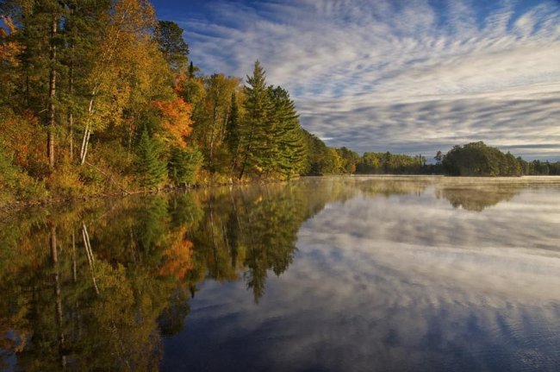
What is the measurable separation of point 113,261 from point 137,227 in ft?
15.9

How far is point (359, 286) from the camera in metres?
7.05

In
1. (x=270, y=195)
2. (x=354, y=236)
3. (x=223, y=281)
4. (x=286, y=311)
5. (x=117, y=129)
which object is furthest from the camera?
(x=117, y=129)

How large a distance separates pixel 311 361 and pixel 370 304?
2.10 metres

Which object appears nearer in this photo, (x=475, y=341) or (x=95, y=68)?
(x=475, y=341)

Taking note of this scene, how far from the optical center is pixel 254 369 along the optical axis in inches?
162

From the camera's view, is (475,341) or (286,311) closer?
(475,341)

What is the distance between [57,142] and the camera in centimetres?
2670

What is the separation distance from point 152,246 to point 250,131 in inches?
1612

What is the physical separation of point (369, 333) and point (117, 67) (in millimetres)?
27322

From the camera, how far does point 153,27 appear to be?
27.9m

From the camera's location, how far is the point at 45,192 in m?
22.0

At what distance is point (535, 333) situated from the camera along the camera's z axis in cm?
491

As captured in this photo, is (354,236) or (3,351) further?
(354,236)

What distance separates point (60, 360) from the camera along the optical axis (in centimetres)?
436

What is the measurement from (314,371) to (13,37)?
92.8 feet

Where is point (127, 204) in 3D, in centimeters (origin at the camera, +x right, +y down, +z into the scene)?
(-939, 111, 2236)

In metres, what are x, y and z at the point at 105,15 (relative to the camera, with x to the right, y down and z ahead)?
(-12.21, -11.88, 25.48)

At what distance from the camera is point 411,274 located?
25.4 ft

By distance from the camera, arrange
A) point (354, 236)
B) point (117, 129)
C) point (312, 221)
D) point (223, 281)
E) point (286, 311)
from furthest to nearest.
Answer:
point (117, 129) → point (312, 221) → point (354, 236) → point (223, 281) → point (286, 311)

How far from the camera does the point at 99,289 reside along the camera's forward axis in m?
6.92

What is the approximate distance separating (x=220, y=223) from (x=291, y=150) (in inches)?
1737

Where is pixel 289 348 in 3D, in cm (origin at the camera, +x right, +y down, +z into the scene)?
(12, 206, 464)
